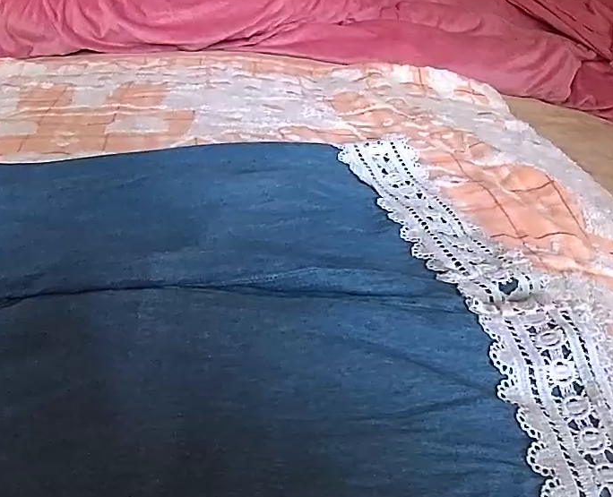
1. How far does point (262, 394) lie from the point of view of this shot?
8.0 inches
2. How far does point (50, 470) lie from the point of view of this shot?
6.4 inches
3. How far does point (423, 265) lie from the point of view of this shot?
12.6 inches
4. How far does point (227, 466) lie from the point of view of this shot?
6.9 inches
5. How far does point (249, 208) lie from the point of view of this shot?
13.6 inches
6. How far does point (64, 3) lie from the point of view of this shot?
29.3 inches
